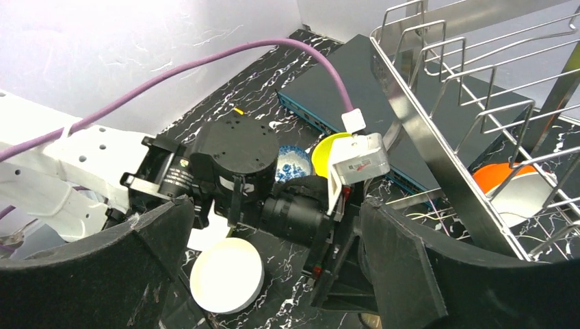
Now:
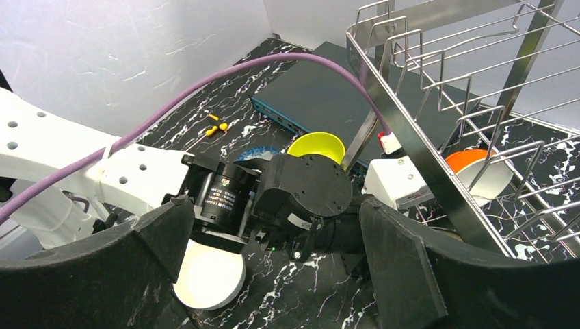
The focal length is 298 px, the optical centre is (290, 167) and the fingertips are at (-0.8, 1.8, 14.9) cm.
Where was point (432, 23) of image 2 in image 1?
[474, 23]
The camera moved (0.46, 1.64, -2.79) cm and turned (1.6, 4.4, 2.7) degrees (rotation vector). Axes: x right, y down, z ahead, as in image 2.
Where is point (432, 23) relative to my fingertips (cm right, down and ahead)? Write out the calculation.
Same point in image 1: (474, 23)
Lens distortion: small
With the camera's turn undone = (474, 23) rotated by (-1.6, -4.4, -2.7) degrees = (435, 31)
Disparity in y = 31 - 23 = 8 px, too small to triangulate
Estimated depth: about 28.9 cm
Right of the camera: about 14.0 cm
Down from the camera: about -14.1 cm
From the fingertips = (right, down, depth) - fingertips = (14.0, -14.1, 28.9) - (-0.8, 1.8, 14.9) = (14.8, -15.9, 14.0) cm
Between the fingers? no
